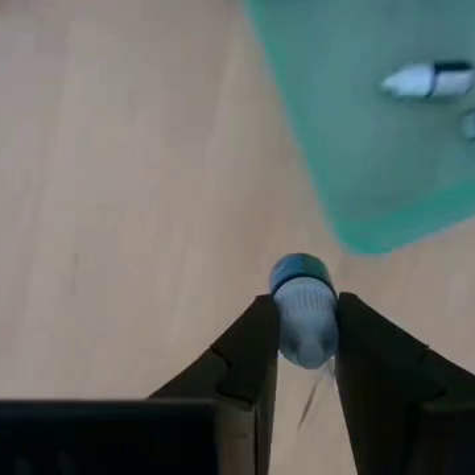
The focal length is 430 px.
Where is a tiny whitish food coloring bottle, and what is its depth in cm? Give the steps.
Location: (437, 79)
Edge pixels: (383, 83), (473, 77)
Span in the image = √((473 − 383)² + (83 − 77)²) = 90 px
Physical span ≈ 5.2 cm
Depth = focal length × physical span / span in the image = 430 × 5.2 / 90 = 24.8 cm
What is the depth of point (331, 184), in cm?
26.0
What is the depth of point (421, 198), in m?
0.261
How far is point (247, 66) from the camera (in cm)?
25.2
